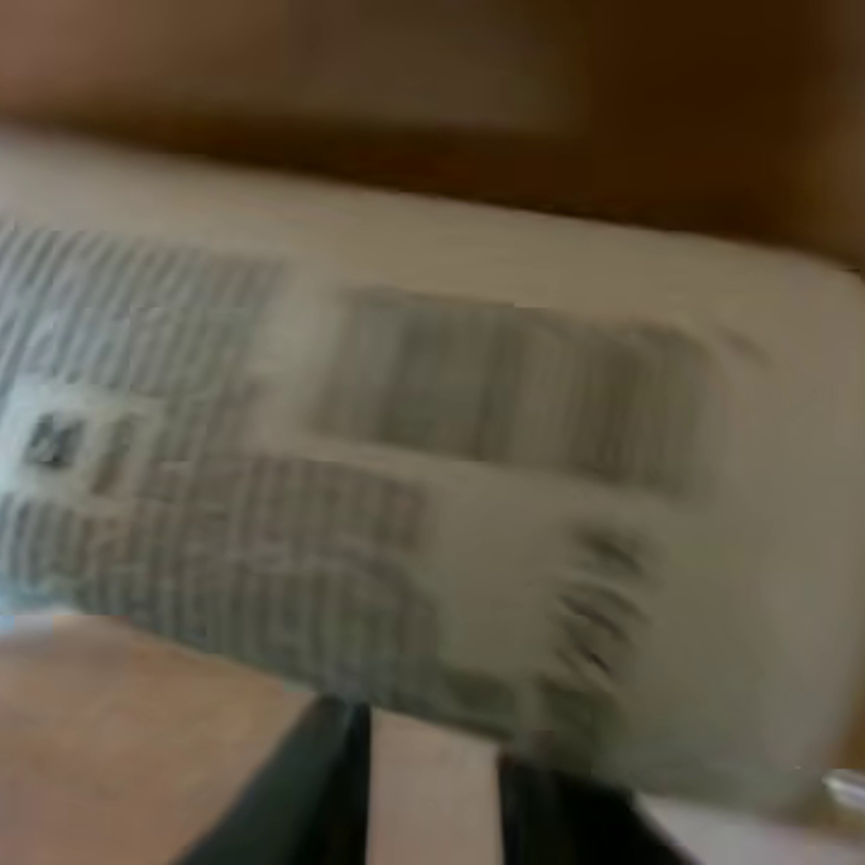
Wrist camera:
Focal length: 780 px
how do i move the hand so it points straight at the blurred tube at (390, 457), left/right and up/down
A rough figure will do.
left 0 centimetres and up 4 centimetres
Give me the range from the camera to the blurred tube. A rough figure will do.
8 centimetres
